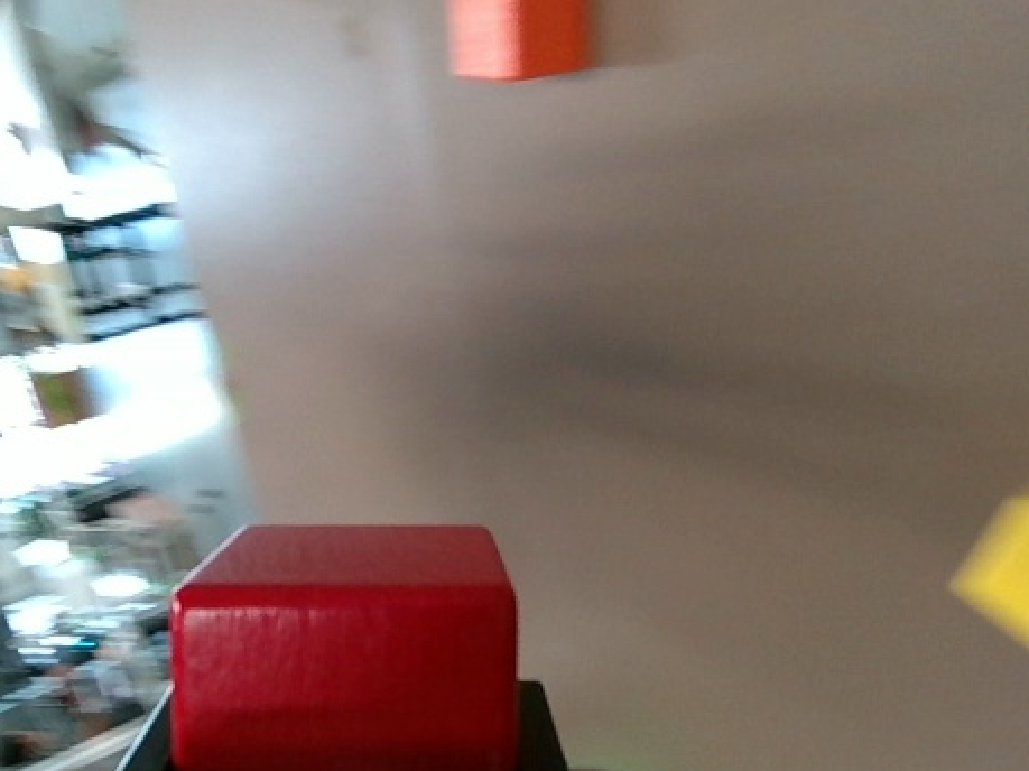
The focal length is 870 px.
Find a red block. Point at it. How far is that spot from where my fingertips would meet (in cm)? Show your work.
Where the fingertips would meet: pixel (365, 727), depth ≈ 16.4 cm
Red block: pixel (344, 655), depth ≈ 12.5 cm
Ahead = object depth − fingertip depth = 12.5 − 16.4 = -3.9 cm
Right of the fingertips ≈ -0.1 cm
Down from the fingertips ≈ -2.4 cm
Straight-line distance = √(ahead² + right² + down²) = √((-3.9)² + (-0.1)² + (-2.4)²) = 4.6 cm
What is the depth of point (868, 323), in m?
0.361
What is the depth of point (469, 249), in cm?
61.3
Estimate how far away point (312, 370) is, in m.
0.962
